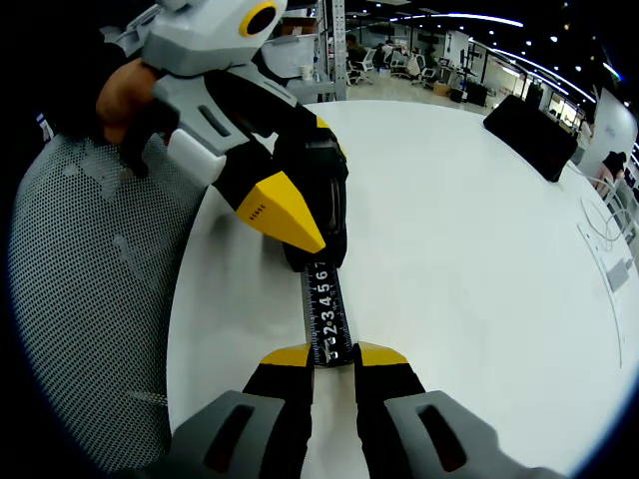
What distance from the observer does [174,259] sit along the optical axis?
0.185 meters

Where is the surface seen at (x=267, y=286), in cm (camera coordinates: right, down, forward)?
(-4.5, 3.1, 15.2)

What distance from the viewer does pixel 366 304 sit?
0.140m

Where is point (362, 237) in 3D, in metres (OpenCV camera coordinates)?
(0.029, -0.007, 0.175)

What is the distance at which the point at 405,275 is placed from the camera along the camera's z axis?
0.151 m

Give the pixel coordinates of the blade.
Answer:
[323, 299]

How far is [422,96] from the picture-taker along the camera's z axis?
2.635 m

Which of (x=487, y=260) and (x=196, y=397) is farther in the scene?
(x=487, y=260)

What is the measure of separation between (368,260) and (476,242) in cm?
10.9

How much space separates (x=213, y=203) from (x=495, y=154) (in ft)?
1.506

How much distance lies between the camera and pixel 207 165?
0.268 ft

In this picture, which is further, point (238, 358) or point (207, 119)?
point (238, 358)

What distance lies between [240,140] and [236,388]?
0.490 ft

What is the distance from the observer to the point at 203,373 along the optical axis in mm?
111

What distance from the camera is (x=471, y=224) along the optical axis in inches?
6.95

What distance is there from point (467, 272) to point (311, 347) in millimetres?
136

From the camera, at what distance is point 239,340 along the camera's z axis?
0.128 meters

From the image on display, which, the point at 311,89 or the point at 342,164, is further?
the point at 311,89
